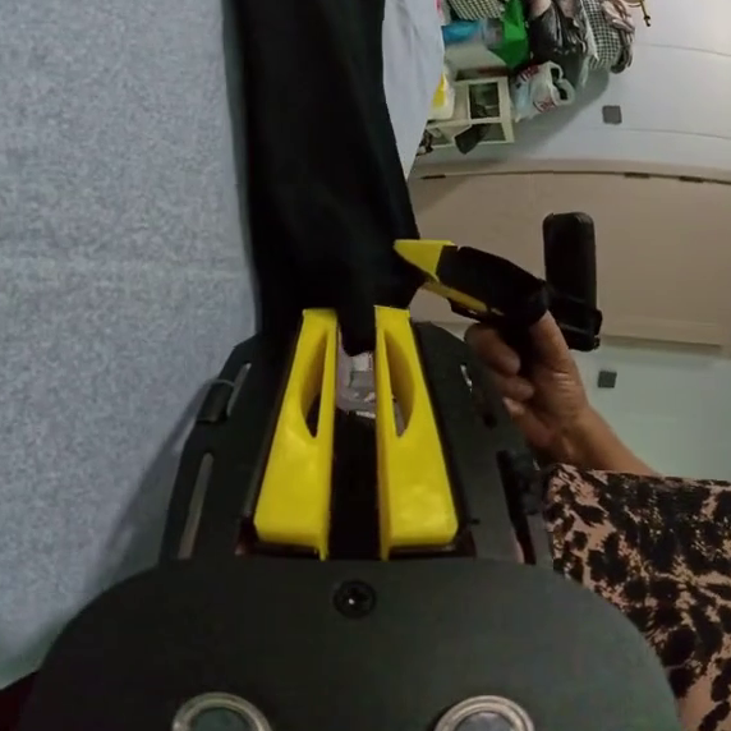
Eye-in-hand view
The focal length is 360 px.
the surface at (596, 97) depth from viewpoint: 1.96 m
camera depth of the surface at (643, 132): 1.89 m
larger camera distance the surface at (473, 189) or the surface at (518, 18): the surface at (473, 189)
the surface at (476, 134) depth from viewpoint: 2.24 m
lens-to-surface at (559, 153) distance: 2.28 m
sensor-to-surface at (596, 92) distance: 1.94 m
